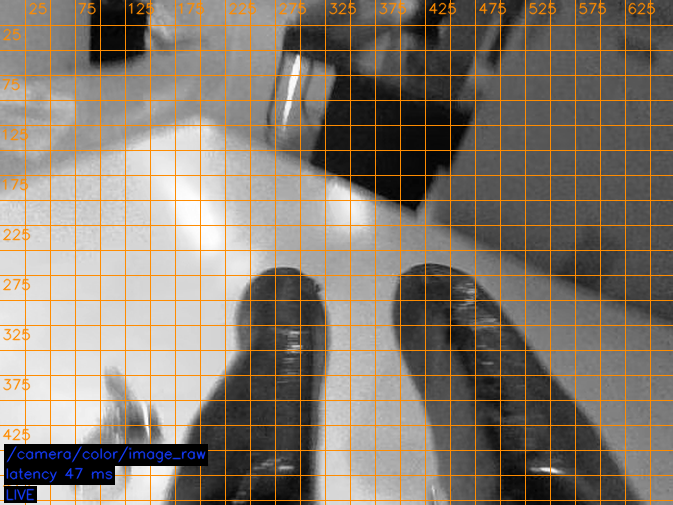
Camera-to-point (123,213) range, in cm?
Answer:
38.6
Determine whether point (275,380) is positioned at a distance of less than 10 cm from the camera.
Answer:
Yes
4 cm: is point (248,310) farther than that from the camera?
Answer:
Yes
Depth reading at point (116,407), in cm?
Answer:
24.8
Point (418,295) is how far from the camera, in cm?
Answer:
9.2
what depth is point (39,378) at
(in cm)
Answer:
24.8
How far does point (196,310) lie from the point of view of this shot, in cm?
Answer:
32.5
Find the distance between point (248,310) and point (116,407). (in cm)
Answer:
19.9
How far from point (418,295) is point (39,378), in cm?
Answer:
23.1
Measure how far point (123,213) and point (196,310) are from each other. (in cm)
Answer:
11.7
